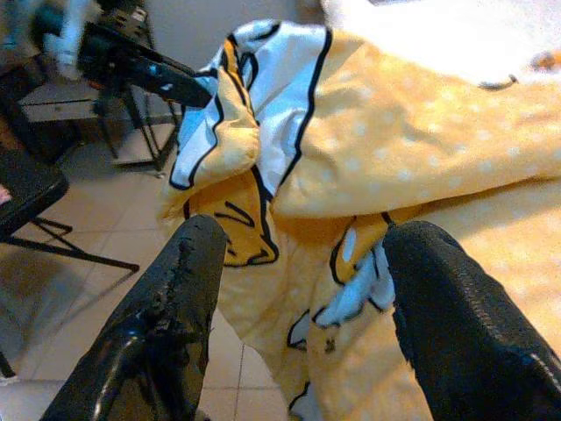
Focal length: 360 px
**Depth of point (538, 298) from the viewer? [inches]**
About 8.1 in.

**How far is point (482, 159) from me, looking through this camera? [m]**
About 0.239 m.

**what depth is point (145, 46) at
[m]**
About 0.285 m.

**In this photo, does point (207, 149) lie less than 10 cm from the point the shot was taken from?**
No.

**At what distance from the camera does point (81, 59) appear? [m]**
About 0.263 m.

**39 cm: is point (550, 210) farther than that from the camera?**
No.

